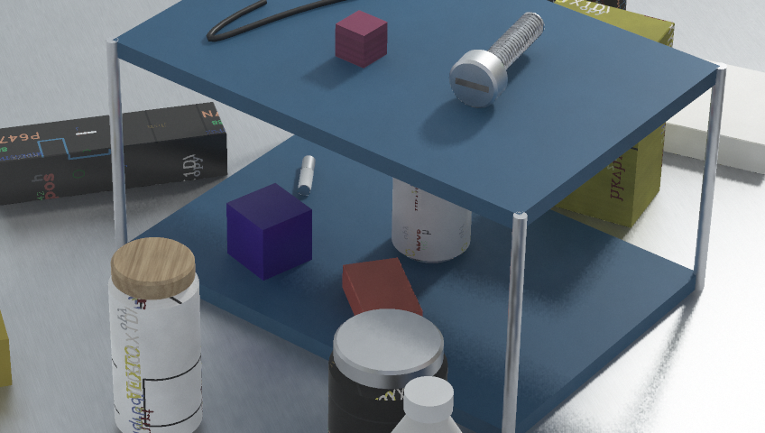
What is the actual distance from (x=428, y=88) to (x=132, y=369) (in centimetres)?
29.0

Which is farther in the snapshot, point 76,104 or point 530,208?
point 76,104

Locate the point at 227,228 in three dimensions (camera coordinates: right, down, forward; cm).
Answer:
(-11.7, 0.9, 201.0)

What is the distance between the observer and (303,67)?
1900 millimetres

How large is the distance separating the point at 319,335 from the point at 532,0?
0.981 ft

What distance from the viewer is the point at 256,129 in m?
2.198

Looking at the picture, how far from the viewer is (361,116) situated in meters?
1.845

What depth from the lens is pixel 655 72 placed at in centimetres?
190.2

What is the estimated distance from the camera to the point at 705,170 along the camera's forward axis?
1958 mm

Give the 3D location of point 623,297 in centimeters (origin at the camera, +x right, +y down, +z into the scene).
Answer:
(18.1, 6.0, 198.5)

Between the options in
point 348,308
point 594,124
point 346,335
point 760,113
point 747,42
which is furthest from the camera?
point 747,42

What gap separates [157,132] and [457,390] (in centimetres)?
37.8

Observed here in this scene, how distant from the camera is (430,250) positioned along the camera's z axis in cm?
200.4

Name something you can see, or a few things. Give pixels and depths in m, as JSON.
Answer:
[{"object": "battery", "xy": [306, 175], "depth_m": 2.097}]

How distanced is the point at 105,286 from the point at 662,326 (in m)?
0.421

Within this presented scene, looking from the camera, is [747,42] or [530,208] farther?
[747,42]

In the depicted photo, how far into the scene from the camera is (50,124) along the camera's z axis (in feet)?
6.964

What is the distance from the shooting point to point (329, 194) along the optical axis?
2094 millimetres
